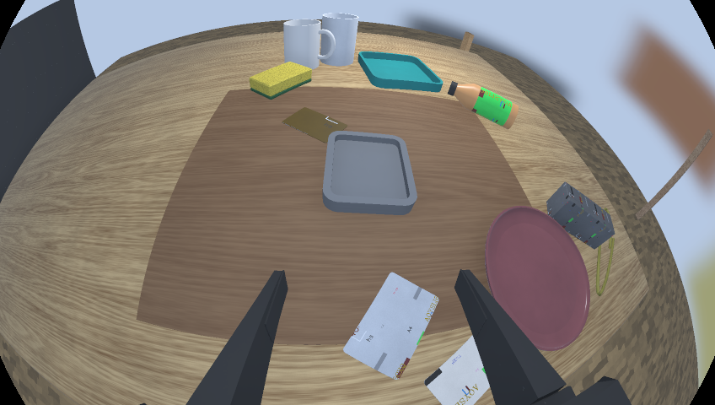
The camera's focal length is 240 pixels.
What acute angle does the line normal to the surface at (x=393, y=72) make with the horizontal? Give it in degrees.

90°.

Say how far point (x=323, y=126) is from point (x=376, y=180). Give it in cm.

12.6 cm.

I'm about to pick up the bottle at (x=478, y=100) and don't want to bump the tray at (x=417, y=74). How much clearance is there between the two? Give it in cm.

2.2 cm.

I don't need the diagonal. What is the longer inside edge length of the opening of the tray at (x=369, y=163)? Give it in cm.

10.0 cm.

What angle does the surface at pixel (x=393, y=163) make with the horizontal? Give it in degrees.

0°.

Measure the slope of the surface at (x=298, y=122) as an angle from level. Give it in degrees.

0°.

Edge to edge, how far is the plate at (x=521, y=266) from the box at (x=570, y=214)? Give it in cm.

1.0 cm.

